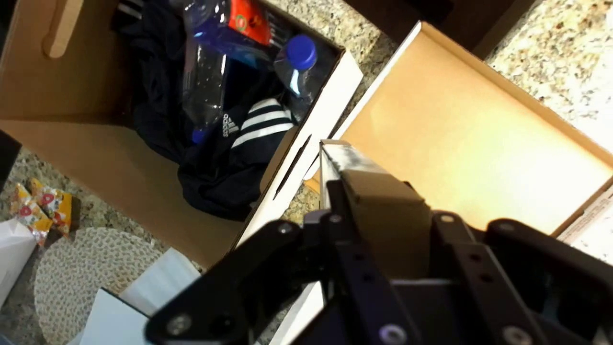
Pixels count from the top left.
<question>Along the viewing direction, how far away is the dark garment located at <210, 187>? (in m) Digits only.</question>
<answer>0.542</answer>
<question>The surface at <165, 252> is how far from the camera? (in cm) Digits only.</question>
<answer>62.6</answer>
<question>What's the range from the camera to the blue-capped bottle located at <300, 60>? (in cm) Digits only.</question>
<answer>34.8</answer>
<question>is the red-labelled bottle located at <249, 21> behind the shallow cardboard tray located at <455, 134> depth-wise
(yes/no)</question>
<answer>No.</answer>
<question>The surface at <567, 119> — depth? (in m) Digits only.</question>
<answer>0.555</answer>
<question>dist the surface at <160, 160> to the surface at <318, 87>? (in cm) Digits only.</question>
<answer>37.2</answer>
